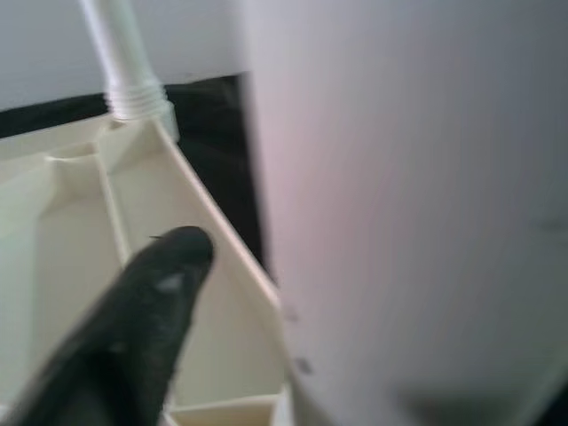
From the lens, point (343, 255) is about 0.063 meters away.
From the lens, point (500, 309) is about 0.054 meters away.
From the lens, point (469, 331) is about 0.063 meters away.
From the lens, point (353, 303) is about 0.067 meters away.
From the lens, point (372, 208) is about 0.056 meters away.
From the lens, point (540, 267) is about 0.049 meters away.
